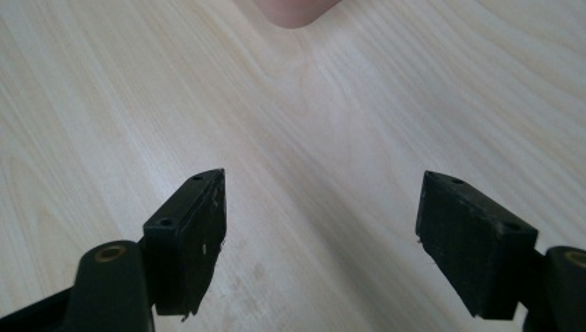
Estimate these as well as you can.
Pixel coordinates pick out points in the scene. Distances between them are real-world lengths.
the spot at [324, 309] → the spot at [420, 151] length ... 9.6 centimetres
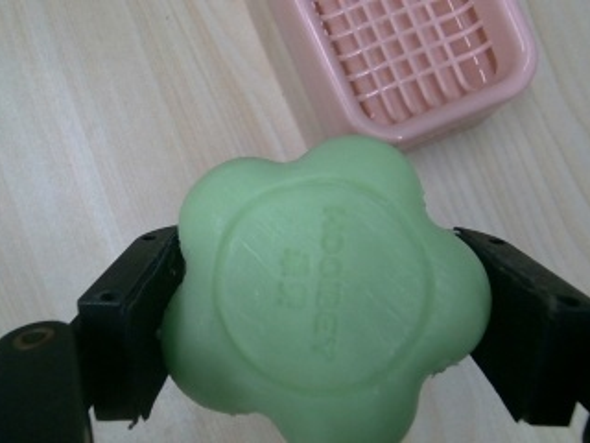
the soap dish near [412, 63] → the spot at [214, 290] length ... 15.0 centimetres
